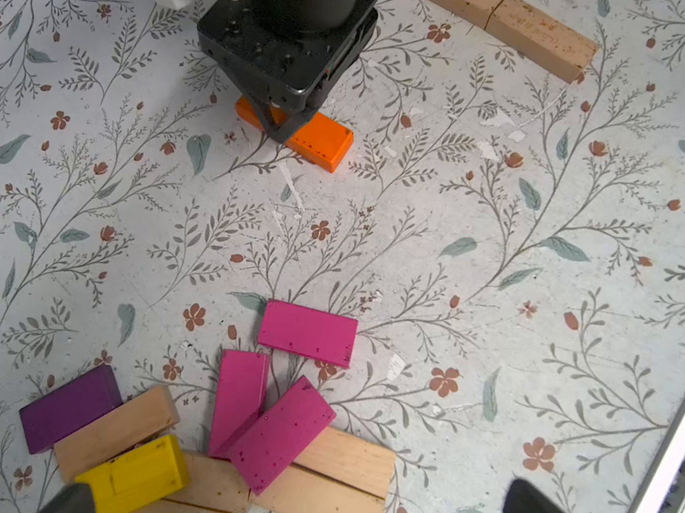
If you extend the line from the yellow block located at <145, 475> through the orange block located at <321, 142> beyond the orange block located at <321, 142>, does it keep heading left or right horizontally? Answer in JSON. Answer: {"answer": "right"}
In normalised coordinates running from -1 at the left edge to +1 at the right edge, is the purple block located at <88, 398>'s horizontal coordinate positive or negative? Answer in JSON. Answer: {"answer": "negative"}
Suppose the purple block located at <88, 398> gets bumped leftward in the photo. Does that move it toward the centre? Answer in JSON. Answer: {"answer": "no"}
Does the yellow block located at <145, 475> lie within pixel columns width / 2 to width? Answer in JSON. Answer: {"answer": "no"}
